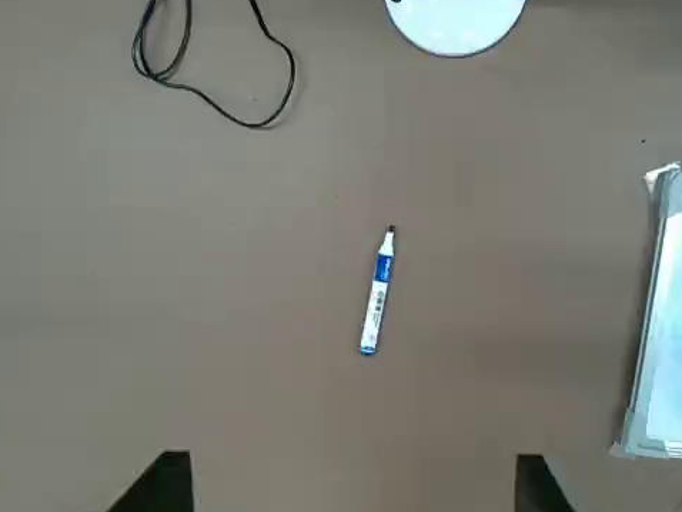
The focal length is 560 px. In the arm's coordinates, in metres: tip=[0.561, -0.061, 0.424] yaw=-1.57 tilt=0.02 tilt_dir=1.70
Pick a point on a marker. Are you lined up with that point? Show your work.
Marker: at (378, 291)
Going straight down, the gripper lands at: (392, 279)
Offset right in the picture: about -0.014 m
Offset up in the picture: about -0.012 m
Picture right, in the arm's axes = (cos(yaw), sin(yaw)) = (cos(-1.57), sin(-1.57)) = (0.001, -1.000)
Picture up, in the arm's axes = (-sin(yaw), cos(yaw)) = (1.000, 0.001)
Move = offset right * picture right + offset up * picture up = -0.014 * (0.001, -1.000) + (-0.012) * (1.000, 0.001) = (-0.012, 0.014) m
New position = tip + move = (0.561, -0.061) + (-0.012, 0.014) = (0.549, -0.047) m
Length of the move = sqrt((-0.012)^2 + 0.014^2) = 0.018 m
Lined up (within 0.02 m)? 0.018 < 0.02, so yes
